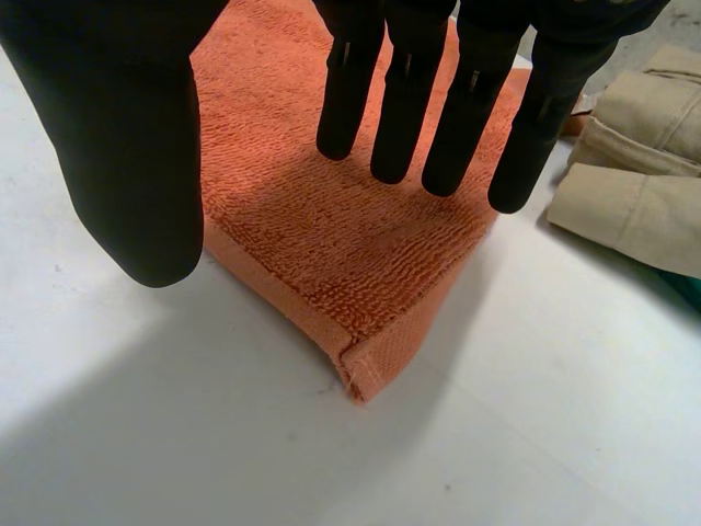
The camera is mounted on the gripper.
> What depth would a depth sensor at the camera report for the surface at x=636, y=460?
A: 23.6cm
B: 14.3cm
B: 14.3cm
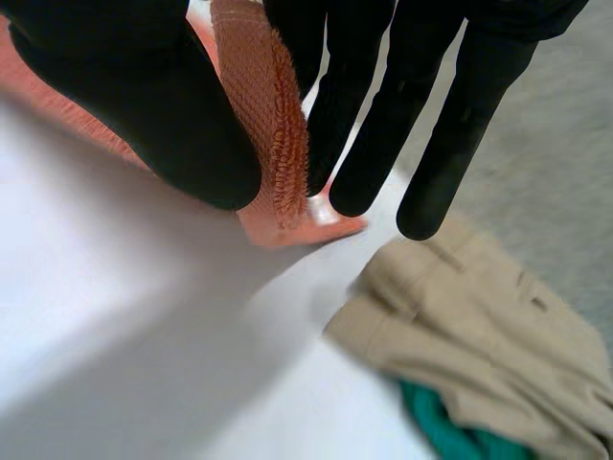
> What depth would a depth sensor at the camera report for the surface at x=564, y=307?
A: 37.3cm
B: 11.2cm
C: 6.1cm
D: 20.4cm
A: 37.3cm
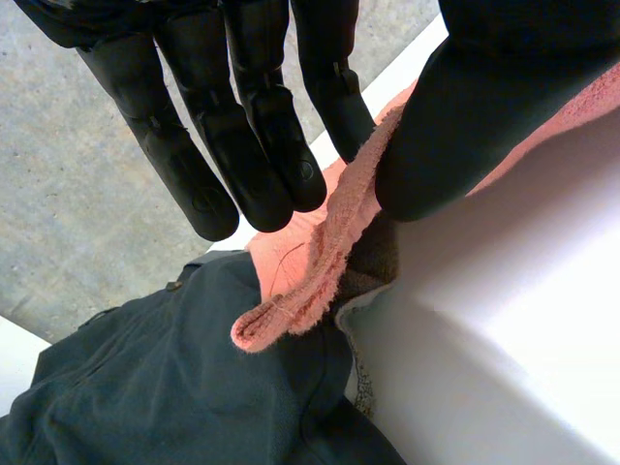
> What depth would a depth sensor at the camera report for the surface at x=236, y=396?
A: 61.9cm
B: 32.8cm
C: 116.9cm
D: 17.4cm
D: 17.4cm
